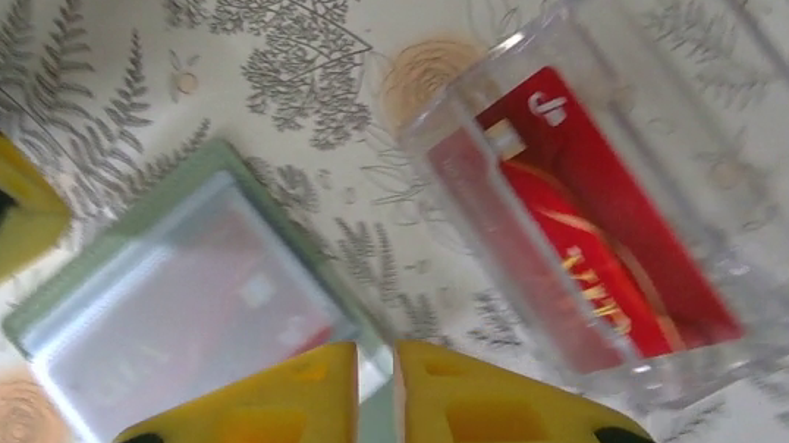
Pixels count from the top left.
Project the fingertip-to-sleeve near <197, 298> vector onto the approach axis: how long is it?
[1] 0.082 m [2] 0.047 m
1

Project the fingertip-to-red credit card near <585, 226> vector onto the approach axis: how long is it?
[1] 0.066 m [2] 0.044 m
1

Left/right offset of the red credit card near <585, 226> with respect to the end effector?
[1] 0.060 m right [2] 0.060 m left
1

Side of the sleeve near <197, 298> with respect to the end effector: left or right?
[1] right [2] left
2

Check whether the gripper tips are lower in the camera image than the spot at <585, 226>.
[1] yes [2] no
1

